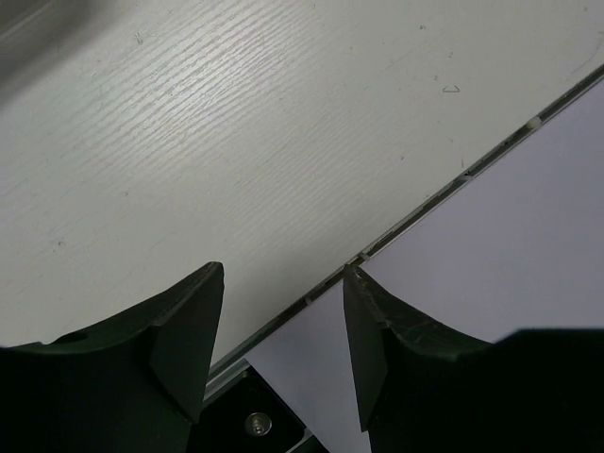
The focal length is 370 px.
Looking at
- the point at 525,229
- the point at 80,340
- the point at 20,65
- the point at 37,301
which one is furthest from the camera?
the point at 525,229

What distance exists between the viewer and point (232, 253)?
26.2 cm

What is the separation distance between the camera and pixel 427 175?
10.60 inches

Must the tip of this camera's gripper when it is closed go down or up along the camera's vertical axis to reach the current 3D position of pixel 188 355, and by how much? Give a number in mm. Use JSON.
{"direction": "down", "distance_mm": 19}

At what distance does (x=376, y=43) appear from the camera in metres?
0.250

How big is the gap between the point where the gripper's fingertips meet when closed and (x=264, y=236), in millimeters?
115

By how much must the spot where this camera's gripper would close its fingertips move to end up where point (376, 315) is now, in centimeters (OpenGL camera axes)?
(2.5, -0.4, 5.8)

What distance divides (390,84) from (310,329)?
0.604ft

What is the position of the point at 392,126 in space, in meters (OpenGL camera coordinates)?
(0.069, 0.073, -0.261)

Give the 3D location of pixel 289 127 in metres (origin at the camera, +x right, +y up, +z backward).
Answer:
(-0.004, 0.070, -0.252)

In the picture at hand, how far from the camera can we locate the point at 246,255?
0.863 feet

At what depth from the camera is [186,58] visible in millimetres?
238

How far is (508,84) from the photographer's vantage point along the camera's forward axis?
26.6 centimetres

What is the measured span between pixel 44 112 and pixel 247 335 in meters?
0.200

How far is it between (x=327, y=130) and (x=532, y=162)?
15.8 cm

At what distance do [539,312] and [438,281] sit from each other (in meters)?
0.095

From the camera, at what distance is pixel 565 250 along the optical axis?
0.957 ft

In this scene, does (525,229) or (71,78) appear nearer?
(71,78)

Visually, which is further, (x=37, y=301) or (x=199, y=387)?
(x=37, y=301)

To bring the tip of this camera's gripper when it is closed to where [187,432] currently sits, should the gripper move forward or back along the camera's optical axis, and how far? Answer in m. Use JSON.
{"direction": "back", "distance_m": 0.044}

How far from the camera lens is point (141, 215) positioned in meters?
0.250

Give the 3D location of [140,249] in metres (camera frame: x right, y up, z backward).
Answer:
(-0.106, -0.013, -0.253)

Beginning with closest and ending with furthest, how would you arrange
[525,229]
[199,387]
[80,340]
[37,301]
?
[80,340] < [199,387] < [37,301] < [525,229]

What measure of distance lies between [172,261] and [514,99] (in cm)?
27.3

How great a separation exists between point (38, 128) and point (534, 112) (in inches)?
13.56

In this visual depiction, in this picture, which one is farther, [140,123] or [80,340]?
[140,123]

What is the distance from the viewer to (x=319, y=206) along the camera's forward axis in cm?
26.3
